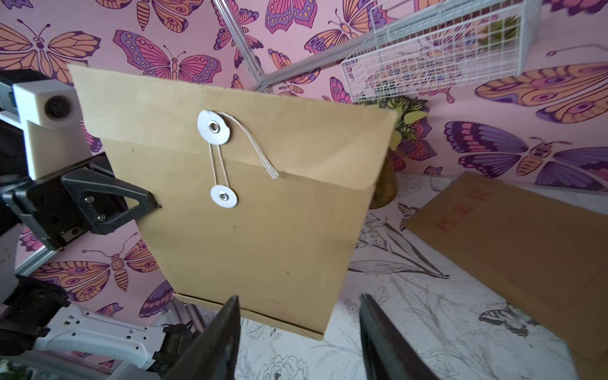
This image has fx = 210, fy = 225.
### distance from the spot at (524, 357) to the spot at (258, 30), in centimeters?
~98.9 cm

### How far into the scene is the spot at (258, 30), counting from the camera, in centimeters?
~74.8 cm

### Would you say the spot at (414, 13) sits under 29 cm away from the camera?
No

